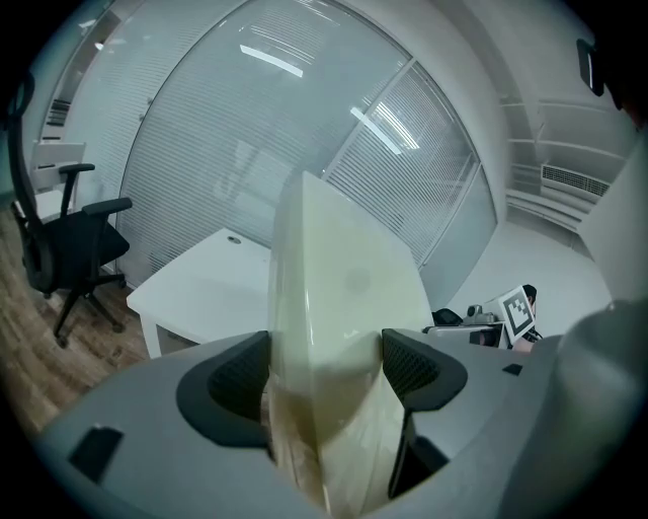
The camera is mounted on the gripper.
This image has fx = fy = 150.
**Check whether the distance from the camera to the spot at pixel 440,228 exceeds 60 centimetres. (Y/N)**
Y.

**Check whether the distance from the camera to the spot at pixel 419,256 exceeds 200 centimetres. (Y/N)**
N.

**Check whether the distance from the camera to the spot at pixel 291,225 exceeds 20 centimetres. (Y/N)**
N.

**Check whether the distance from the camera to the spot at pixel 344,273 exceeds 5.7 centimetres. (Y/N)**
Y.

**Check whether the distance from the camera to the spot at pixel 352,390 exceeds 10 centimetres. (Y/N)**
N.

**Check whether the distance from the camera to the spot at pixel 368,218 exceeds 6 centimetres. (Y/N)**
Y.

